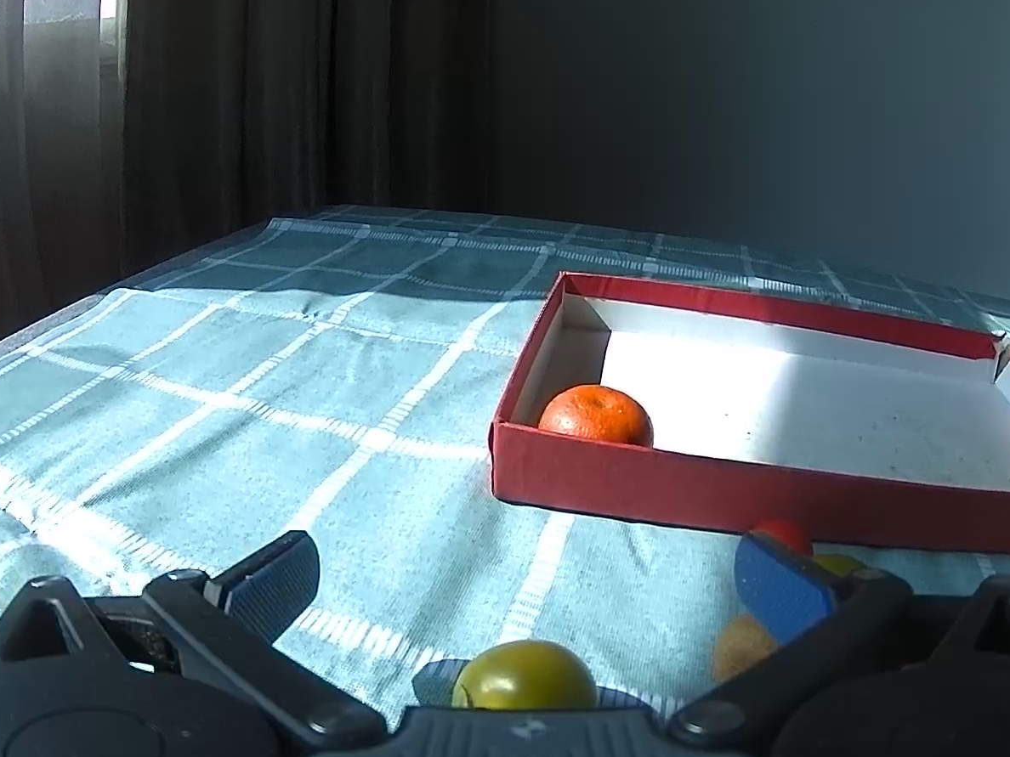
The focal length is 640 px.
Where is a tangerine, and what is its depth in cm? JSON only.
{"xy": [598, 413], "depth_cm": 23.5}
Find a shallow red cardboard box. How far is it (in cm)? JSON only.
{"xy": [864, 428], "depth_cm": 30.1}
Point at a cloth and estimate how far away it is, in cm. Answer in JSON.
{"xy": [306, 375], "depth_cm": 32.4}
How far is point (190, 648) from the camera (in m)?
0.07
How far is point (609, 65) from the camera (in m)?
1.17
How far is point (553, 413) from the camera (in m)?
0.24
